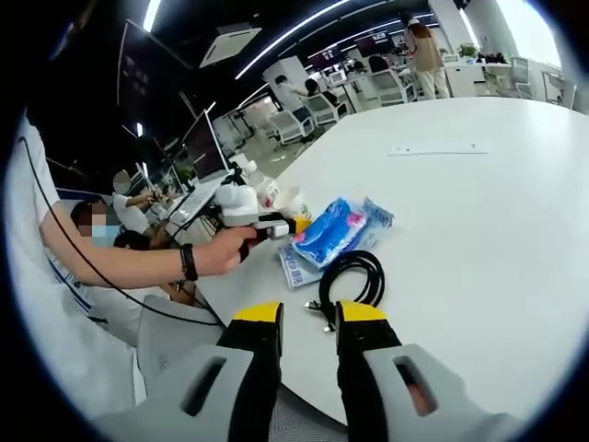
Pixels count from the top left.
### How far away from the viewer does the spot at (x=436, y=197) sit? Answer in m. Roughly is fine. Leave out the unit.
0.30

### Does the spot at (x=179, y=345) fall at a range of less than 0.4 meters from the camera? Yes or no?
yes

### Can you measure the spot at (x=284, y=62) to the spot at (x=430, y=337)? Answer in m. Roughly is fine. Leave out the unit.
6.23

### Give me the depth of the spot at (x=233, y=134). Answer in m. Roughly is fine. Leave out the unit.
5.30

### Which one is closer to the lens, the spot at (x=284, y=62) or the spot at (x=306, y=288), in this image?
spot at (x=306, y=288)

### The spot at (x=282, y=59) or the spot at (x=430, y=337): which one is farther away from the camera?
spot at (x=282, y=59)

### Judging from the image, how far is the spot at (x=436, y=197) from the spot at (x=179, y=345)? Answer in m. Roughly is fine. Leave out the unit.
0.53

